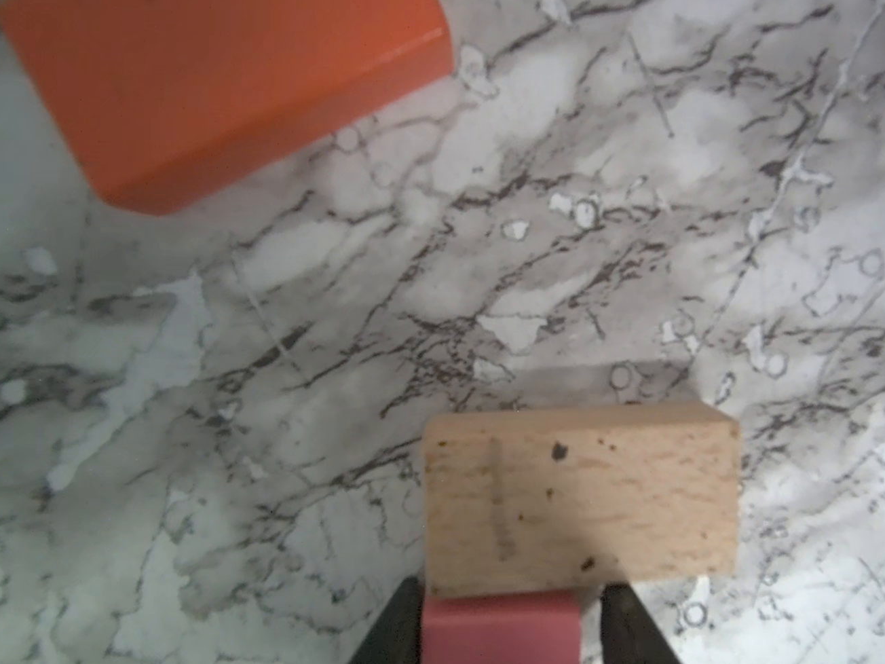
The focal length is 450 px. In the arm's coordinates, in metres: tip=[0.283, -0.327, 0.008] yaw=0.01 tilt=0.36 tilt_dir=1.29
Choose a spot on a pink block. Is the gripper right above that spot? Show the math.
Pink block: pixel (499, 657)
Going straight down, the gripper lands at: (506, 604)
Offset right in the image: about -0.002 m
Offset up in the image: about -0.004 m
Image right, in the arm's axes = (cos(yaw), sin(yaw)) = (cos(0.01), sin(0.01)) = (1.000, 0.010)
Image up, in the arm's axes = (-sin(yaw), cos(yaw)) = (-0.010, 1.000)
Move = offset right * image right + offset up * image up = -0.002 * (1.000, 0.010) + (-0.004) * (-0.010, 1.000) = (-0.002, -0.004) m
Goal = tip + move = (0.283, -0.327) + (-0.002, -0.004) = (0.281, -0.331) m
Length of the move = sqrt((-0.002)^2 + (-0.004)^2) = 0.004 m
Lined up (within 0.02 m)? 0.004 < 0.02, so yes
